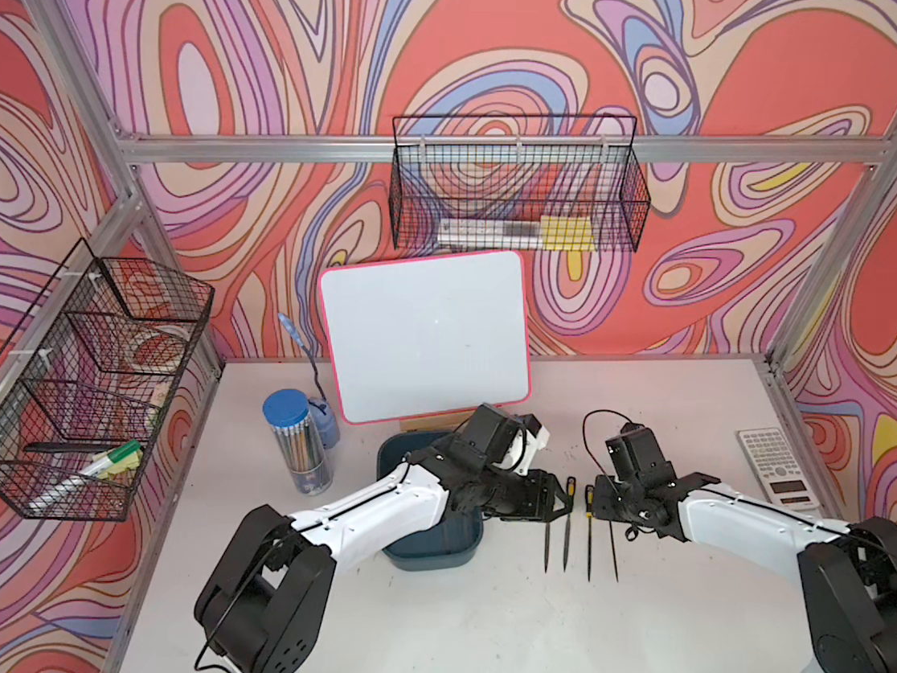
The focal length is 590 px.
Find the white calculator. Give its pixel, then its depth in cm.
(768, 451), 106.4 cm
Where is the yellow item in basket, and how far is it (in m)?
(553, 228), 0.923 m
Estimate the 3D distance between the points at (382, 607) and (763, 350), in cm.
94.9
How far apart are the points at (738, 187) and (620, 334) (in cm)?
34.5
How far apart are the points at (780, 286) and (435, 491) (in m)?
0.88
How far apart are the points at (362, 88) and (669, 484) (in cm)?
70.9
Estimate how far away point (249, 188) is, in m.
0.98
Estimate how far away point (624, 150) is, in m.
0.90
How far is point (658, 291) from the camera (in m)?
1.15
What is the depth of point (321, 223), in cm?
103.0
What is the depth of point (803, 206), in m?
1.01
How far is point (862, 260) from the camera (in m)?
1.00
